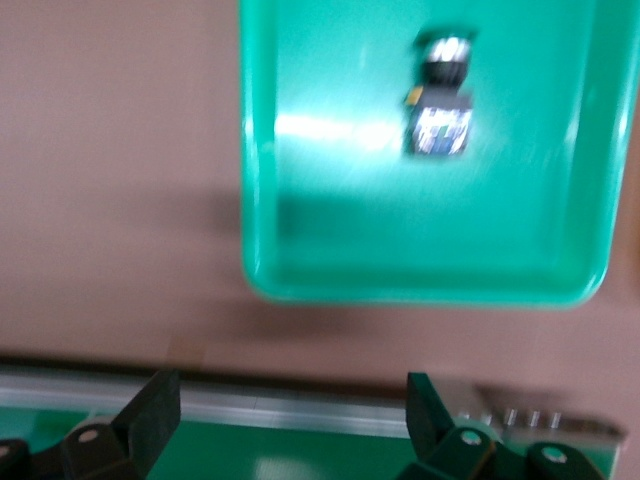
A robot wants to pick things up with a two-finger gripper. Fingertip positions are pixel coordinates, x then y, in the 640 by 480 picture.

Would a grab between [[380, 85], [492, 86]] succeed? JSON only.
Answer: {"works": true}

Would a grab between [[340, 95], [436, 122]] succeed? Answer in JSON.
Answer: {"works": false, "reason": "finger_hits_object"}

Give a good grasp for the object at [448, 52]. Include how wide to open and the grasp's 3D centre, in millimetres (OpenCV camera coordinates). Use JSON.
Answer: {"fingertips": [[393, 97], [478, 99]], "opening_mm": 58, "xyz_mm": [78, -98, 263]}

